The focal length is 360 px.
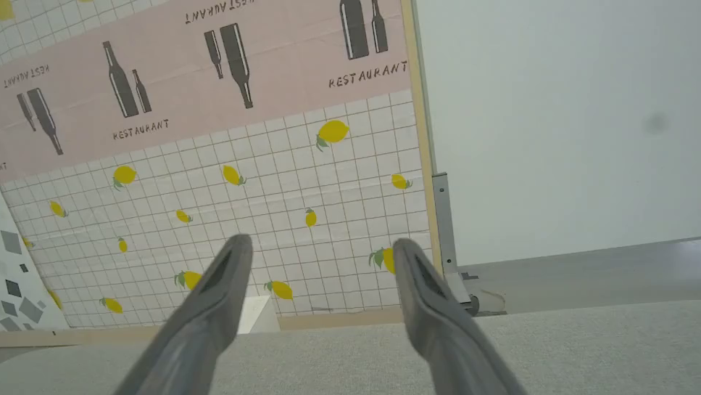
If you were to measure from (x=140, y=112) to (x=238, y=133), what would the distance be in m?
0.271

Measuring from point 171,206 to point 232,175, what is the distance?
0.213 m

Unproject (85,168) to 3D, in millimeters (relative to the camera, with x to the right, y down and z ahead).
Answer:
(-750, -84, 933)

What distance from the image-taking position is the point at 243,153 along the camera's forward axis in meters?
0.881

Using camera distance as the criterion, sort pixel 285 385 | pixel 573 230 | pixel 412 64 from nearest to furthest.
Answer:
pixel 285 385 < pixel 412 64 < pixel 573 230

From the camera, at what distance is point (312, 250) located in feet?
3.082

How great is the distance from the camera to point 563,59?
3.027 feet

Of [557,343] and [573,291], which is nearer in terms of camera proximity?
[557,343]

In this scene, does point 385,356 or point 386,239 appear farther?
point 386,239

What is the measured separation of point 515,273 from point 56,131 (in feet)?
4.579

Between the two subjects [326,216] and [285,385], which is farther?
[326,216]

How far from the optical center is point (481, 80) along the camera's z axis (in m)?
0.950

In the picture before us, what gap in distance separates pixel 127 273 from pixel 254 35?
80.3 centimetres

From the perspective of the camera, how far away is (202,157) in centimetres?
89.4

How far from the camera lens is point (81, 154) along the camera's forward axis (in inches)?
36.23

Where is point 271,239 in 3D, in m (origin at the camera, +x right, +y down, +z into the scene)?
(-0.212, 0.114, 0.943)

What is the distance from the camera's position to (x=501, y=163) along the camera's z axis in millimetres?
1006

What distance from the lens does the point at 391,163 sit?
2.801 ft

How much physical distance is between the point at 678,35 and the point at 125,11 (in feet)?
4.238

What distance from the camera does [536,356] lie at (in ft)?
1.144

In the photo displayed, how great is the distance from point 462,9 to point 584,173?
52.4 centimetres

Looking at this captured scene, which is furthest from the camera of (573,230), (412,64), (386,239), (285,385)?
(573,230)

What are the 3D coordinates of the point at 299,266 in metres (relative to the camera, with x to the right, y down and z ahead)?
(-0.137, 0.188, 0.958)
